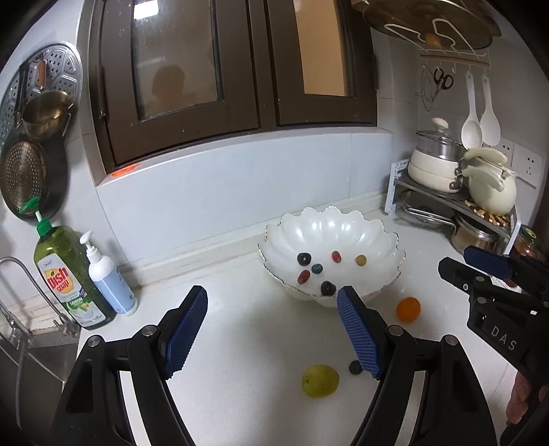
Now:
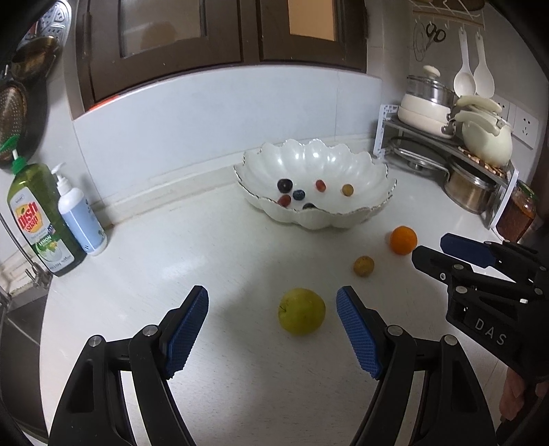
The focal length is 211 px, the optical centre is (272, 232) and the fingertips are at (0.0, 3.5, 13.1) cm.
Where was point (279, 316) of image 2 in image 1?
[302, 385]
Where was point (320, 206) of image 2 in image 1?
[337, 282]
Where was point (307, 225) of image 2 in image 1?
[325, 303]
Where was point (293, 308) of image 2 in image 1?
[314, 380]
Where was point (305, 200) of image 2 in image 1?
[323, 275]
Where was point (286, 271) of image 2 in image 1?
[307, 344]
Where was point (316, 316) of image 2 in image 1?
[332, 384]
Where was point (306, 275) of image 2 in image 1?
[324, 348]
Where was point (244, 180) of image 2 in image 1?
[267, 257]
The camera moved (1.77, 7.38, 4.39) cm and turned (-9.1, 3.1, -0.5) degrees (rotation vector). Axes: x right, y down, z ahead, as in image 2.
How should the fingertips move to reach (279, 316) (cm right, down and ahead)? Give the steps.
In image 1: (302, 385)
Lens distortion: too large to triangulate
Depth by eye ≈ 20.0 cm
Right of the camera ≈ 0.7 cm
Down from the camera ≈ 8.4 cm
From the fingertips = (right, down, depth) - fingertips = (0.7, 8.4, 20.0) - (0.0, 3.5, 13.1) = (0.7, 4.9, 6.9) cm
Between the fingers? no
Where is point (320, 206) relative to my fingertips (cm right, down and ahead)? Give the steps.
In image 1: (337, 282)
Lens distortion: small
With the camera's turn undone = (337, 282) rotated by (9.1, -3.1, 0.5) degrees = (323, 248)
Parallax in y = 248 - 206 = 42 px
Pixels from centre = 248 - 232 = 16 px
Depth = (focal length · move down - pixels from centre · move ahead) / parallax = (211 · 7.38 - 16 · 4.39) / 42 = (1557.18 - 70.24) / 42 = 1486.94 / 42 = 35.4 cm
Right of the camera ≈ 8.4 cm
Down from the camera ≈ -4.5 cm
From the fingertips = (right, down, depth) - fingertips = (8.4, -4.5, 35.4) - (0.0, 3.5, 13.1) = (8.4, -8.0, 22.3) cm
Between the fingers? no
